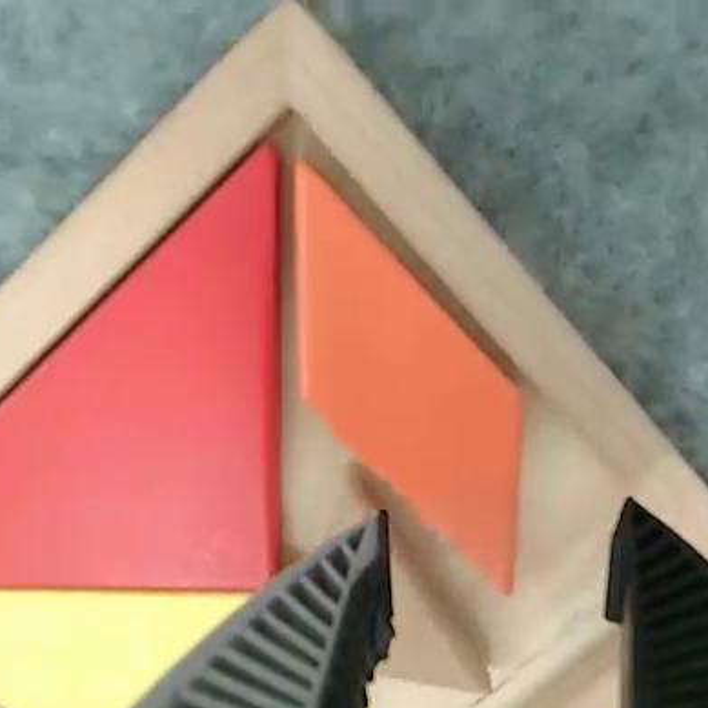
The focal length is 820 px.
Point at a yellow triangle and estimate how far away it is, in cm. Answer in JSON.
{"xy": [44, 657], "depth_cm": 13.2}
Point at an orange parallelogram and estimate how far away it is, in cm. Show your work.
Location: (408, 383)
Edge pixels: (339, 438), (460, 325)
Size in the image = √((460 − 339)² + (438 − 325)²) = 166 px
Physical size ≈ 2.4 cm
Depth = focal length × physical size / size in the image = 820 × 2.4 / 166 = 11.9 cm
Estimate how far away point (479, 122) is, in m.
0.117
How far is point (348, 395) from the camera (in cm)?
11.9
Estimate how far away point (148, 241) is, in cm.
11.2
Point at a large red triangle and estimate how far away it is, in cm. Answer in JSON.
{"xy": [135, 419], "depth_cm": 11.9}
